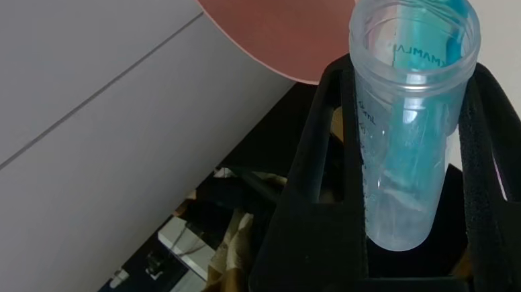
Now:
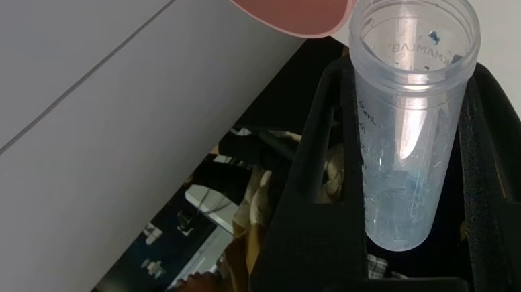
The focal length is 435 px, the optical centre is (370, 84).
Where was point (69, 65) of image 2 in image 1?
[58, 97]
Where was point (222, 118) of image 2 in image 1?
[211, 153]
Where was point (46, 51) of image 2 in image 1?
[37, 83]
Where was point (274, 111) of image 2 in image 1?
[260, 152]
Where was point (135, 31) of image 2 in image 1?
[129, 66]
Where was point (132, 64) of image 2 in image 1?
[123, 99]
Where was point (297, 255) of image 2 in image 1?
on the gripper
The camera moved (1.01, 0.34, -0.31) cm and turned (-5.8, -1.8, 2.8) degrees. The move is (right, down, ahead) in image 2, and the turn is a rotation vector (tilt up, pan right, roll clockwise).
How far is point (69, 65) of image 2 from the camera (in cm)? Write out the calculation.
Same point in image 1: (58, 97)
Lens distortion: small
Corrected for the turn = (58, 97) rotated by (5.8, 1.8, -2.8) degrees = (78, 68)
Parallax in x = 78 - 69 = 9 px, too small to triangulate
Depth ≈ 36.2 cm
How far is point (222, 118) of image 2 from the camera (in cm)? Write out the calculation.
Same point in image 1: (211, 153)
Lens distortion: small
Corrected for the turn = (211, 153) rotated by (5.8, 1.8, -2.8) degrees = (230, 115)
Parallax in x = 230 - 222 = 8 px, too small to triangulate
Depth ≈ 70.5 cm
